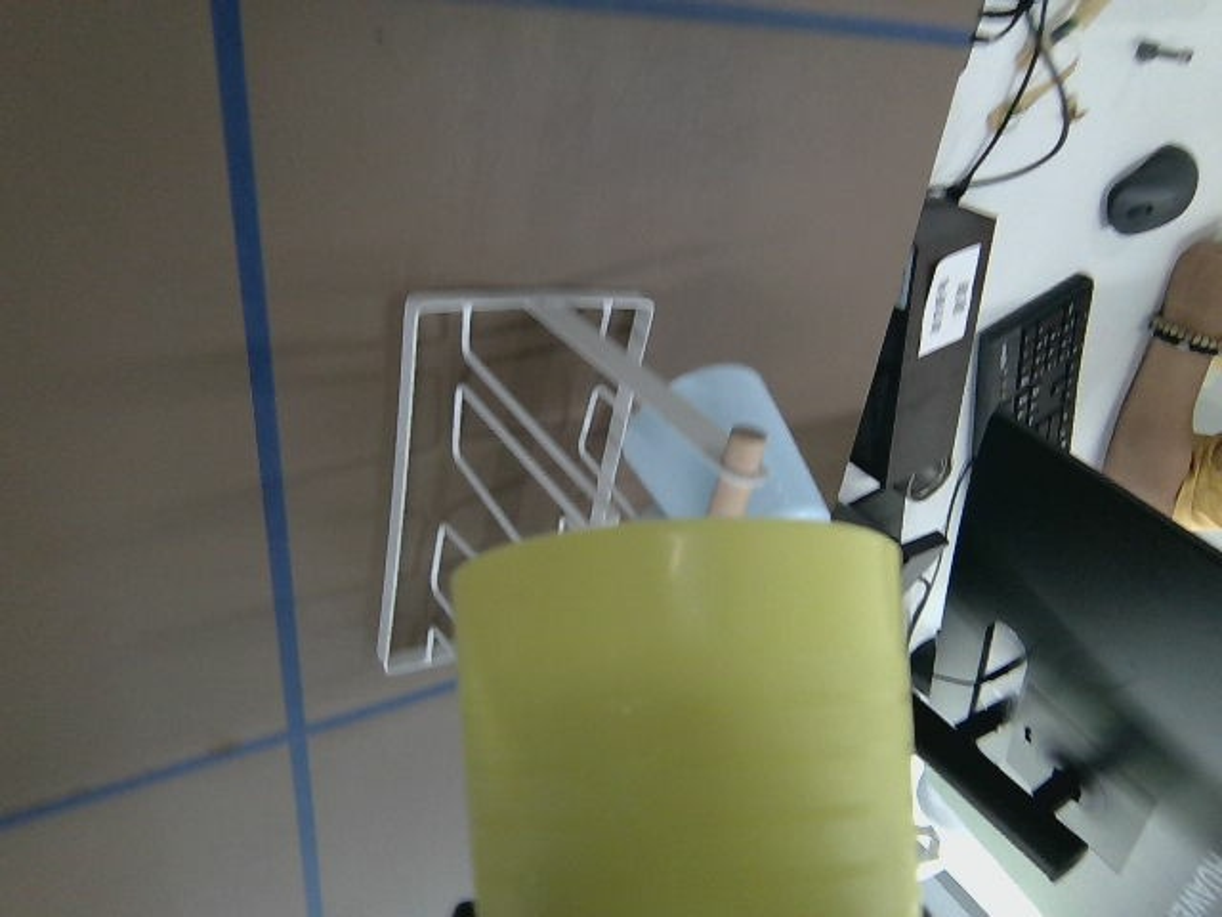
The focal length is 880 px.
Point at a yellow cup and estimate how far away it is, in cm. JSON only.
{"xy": [684, 688], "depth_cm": 10.8}
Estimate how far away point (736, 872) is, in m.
0.106
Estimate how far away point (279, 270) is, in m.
0.373
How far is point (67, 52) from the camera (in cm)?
30.0
